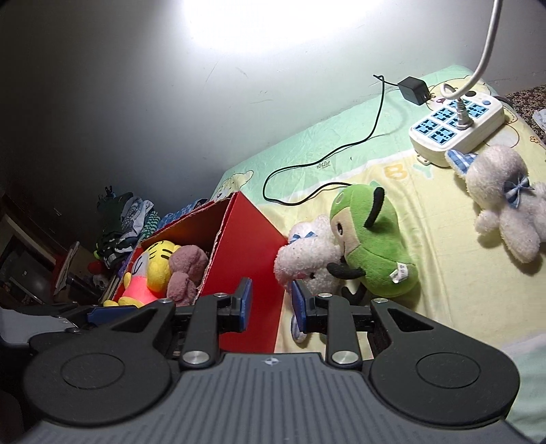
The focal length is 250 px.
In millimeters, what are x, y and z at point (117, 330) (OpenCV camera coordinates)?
(-50, 35, 66)

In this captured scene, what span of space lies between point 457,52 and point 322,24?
1.090ft

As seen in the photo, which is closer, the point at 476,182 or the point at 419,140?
the point at 476,182

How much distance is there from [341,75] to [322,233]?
0.430 metres

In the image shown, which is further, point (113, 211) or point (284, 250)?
point (113, 211)

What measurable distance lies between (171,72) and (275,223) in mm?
526

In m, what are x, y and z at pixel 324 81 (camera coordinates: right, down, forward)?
(0.125, -0.339, 0.547)

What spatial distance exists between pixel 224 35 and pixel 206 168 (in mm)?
458

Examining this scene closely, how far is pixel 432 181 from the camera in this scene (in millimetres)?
298

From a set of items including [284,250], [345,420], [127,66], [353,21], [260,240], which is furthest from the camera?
[127,66]

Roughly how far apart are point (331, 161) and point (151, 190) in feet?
2.656

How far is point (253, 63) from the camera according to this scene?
54.3 cm

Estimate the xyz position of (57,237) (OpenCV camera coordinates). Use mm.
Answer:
(-2085, 155, 1806)

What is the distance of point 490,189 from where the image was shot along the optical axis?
177 mm

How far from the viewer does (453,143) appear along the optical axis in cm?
26.7

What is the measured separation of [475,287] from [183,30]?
29.86 inches

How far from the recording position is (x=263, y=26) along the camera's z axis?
463 mm

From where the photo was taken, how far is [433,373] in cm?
4.3

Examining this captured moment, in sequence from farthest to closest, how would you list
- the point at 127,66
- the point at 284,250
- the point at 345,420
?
the point at 127,66 → the point at 284,250 → the point at 345,420

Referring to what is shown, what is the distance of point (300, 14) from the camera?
16.84 inches

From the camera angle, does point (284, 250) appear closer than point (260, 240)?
Yes

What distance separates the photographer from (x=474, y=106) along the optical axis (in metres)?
0.269

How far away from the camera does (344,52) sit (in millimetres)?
477
